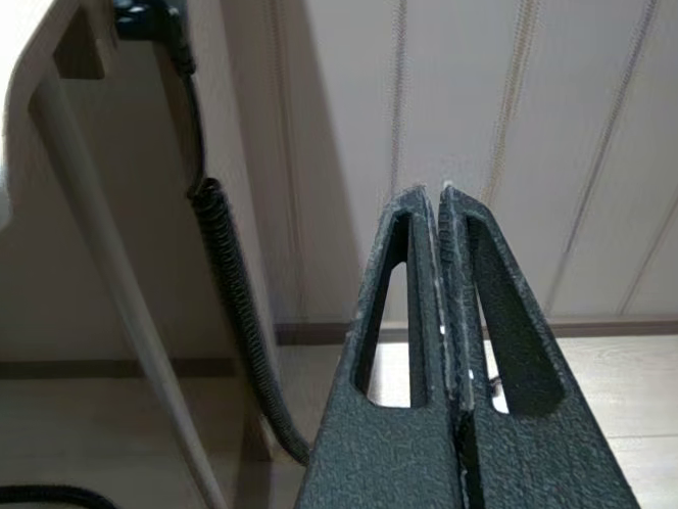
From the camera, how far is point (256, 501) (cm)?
118.5
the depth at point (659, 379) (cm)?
126.9
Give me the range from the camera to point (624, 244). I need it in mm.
1065
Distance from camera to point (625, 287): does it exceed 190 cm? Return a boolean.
False
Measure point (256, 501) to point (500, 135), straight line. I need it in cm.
77.1
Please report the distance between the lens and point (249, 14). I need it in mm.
703
